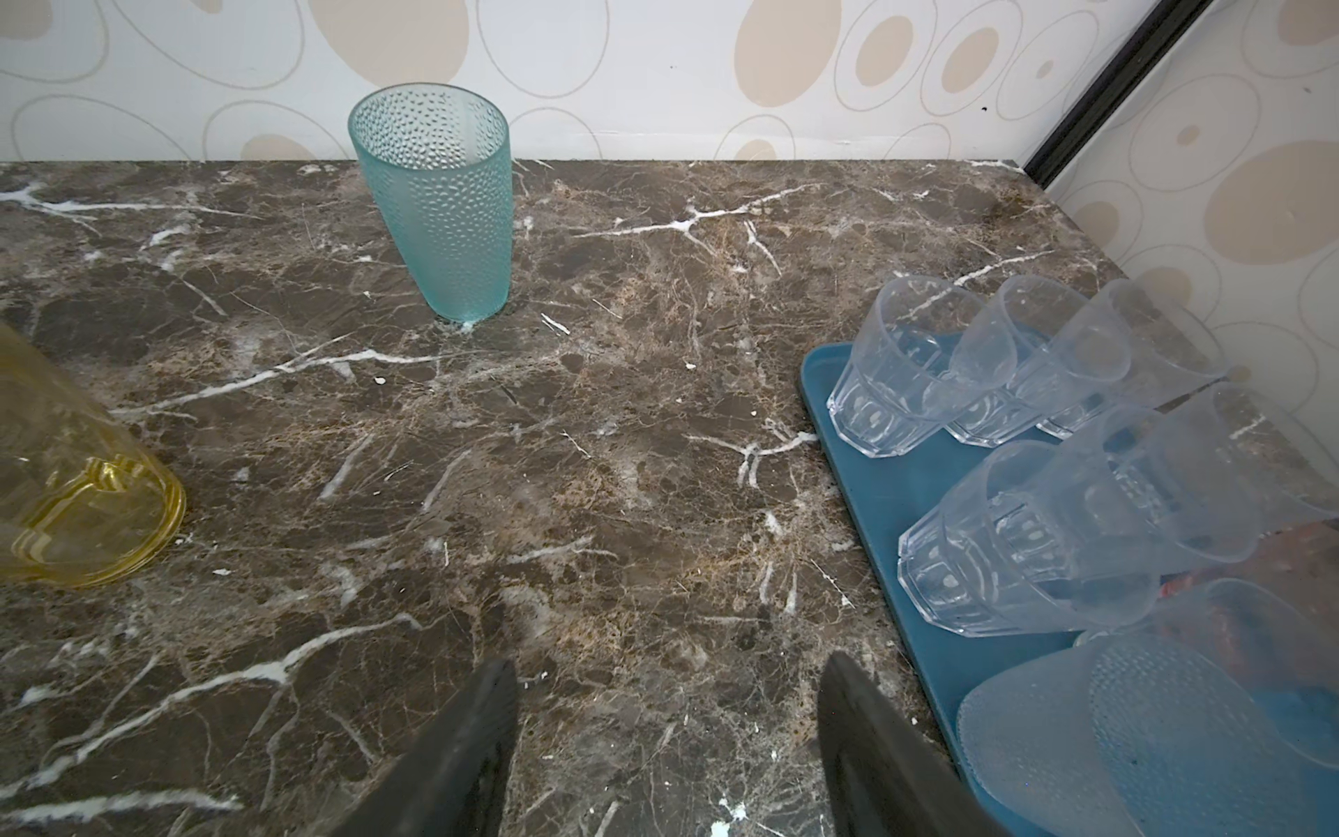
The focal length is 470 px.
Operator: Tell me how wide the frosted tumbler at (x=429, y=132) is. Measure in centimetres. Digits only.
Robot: 7.3
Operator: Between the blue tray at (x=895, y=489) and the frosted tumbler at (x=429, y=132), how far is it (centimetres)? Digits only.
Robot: 36.5
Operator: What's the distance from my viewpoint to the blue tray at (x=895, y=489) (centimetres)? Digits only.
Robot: 32.1
